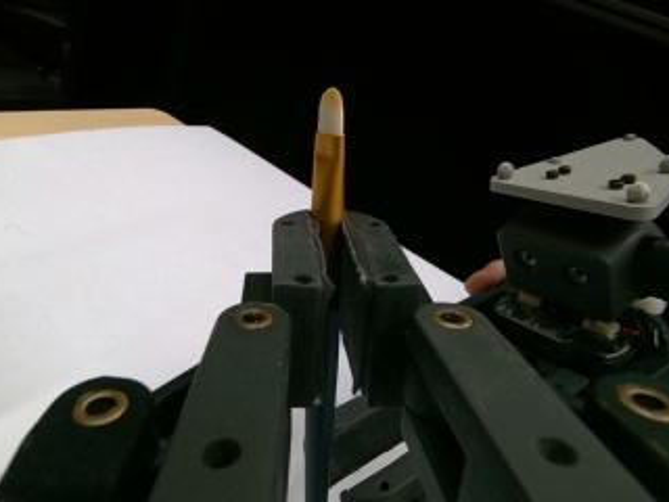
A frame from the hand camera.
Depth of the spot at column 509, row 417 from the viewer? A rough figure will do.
5cm.

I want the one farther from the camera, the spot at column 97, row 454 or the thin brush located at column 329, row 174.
The thin brush located at column 329, row 174.

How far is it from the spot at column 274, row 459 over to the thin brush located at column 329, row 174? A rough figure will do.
7cm.

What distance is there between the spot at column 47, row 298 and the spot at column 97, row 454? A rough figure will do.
27cm.

